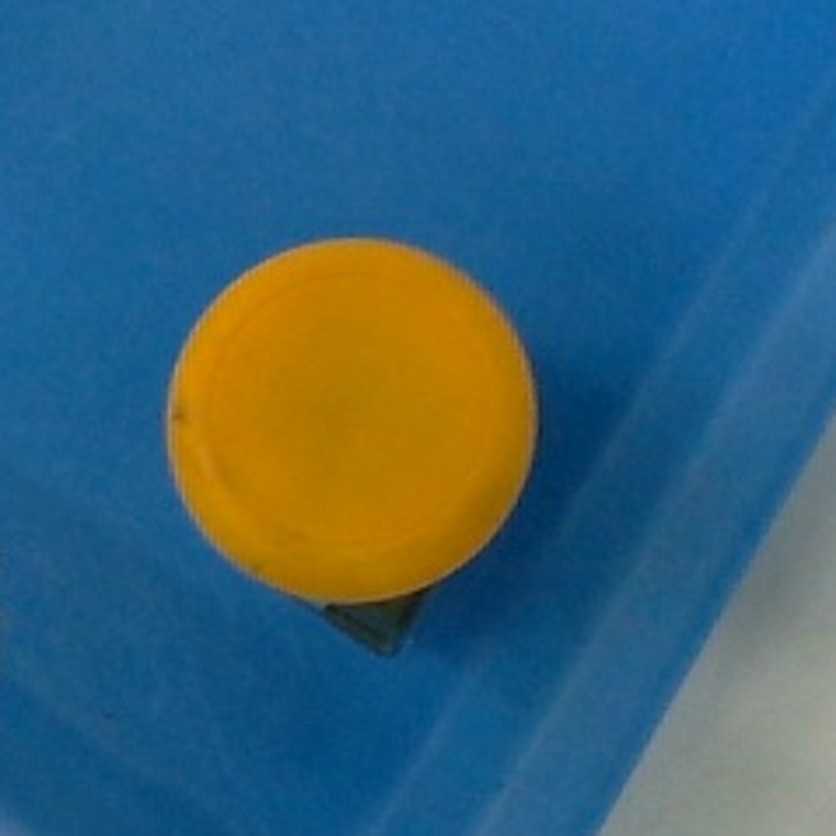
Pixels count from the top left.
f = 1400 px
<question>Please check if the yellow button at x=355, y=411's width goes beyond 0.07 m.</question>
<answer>No.</answer>
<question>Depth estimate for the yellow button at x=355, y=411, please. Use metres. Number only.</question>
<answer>0.146</answer>
